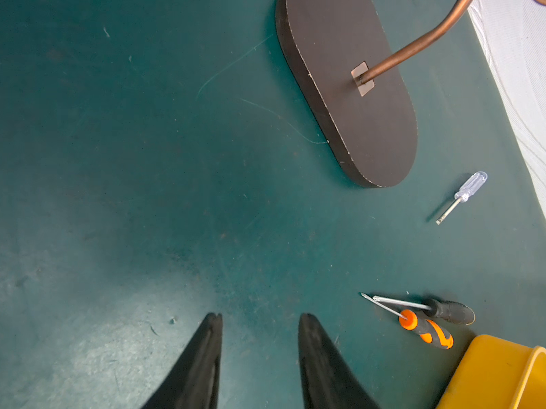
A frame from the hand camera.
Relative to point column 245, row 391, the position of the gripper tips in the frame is higher.
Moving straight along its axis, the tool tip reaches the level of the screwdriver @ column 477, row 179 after 0.255 meters.
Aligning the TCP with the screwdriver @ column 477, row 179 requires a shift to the right.
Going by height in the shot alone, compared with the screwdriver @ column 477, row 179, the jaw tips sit lower.
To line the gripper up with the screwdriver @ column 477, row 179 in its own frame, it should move 0.323 meters to the right and 0.042 meters down.
